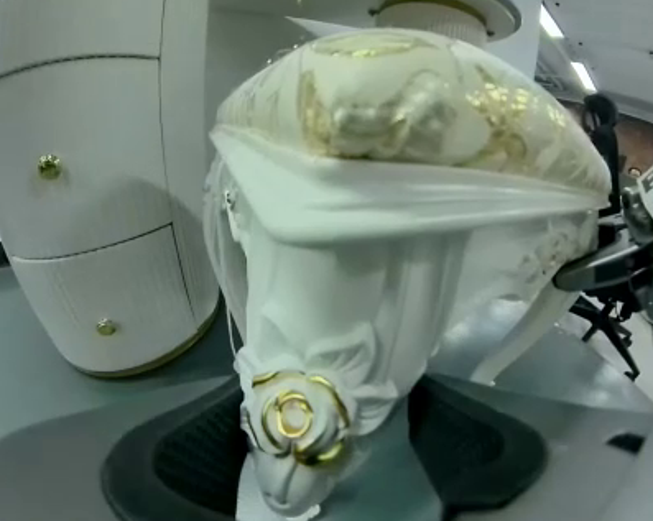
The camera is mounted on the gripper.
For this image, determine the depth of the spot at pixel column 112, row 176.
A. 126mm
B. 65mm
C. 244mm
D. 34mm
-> C
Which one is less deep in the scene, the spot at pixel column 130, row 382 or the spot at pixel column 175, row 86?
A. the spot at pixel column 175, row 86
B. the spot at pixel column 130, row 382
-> A
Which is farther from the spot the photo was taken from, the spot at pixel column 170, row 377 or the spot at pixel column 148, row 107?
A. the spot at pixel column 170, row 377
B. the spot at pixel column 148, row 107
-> A
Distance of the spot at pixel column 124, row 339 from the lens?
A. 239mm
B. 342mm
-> B
